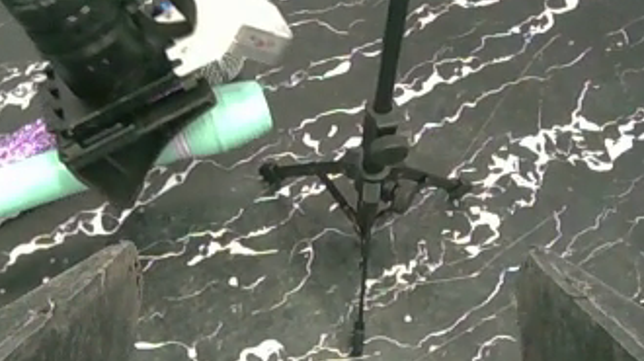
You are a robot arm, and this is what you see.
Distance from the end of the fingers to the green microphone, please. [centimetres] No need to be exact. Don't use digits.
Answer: Forty-one centimetres.
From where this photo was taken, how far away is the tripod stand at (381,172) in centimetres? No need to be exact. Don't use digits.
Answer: Forty-eight centimetres.
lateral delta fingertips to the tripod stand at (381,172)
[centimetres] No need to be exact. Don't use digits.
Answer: Right: three centimetres.
